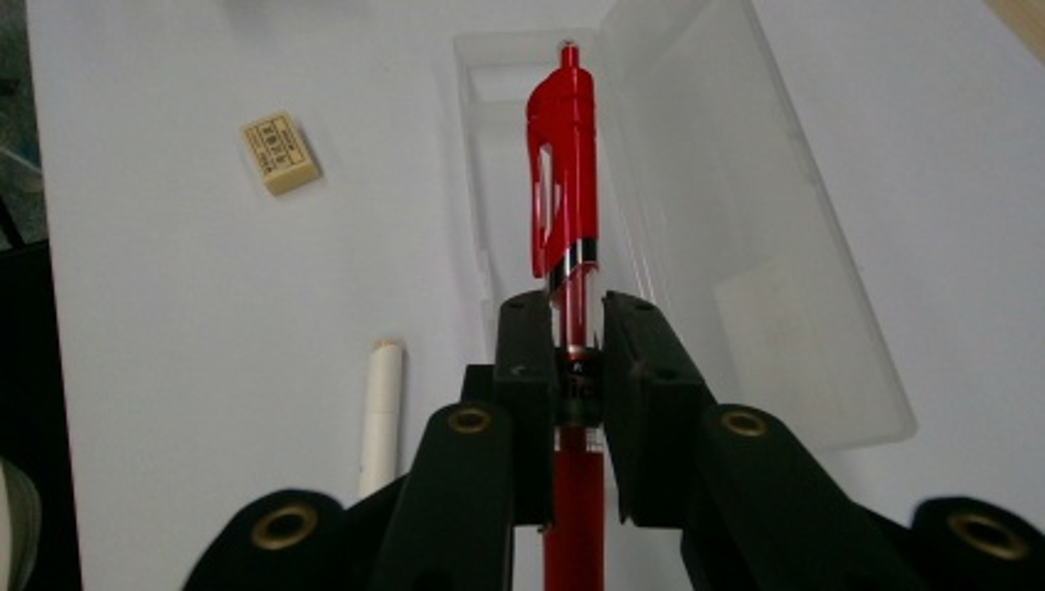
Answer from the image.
Q1. For a 53 mm opening, is the small tan eraser at (x=277, y=148) narrow enough? (yes/no)
A1. yes

Q2. How far is the small tan eraser at (x=277, y=148) from where the picture was taken (mm)?
A2. approx. 236 mm

Q3. Length of the small tan eraser at (x=277, y=148) (mm)?
A3. approx. 35 mm

Q4. How far apart are the small tan eraser at (x=277, y=148) and the red pen at (x=560, y=107) in real space, point to point (mm)?
A4. approx. 183 mm

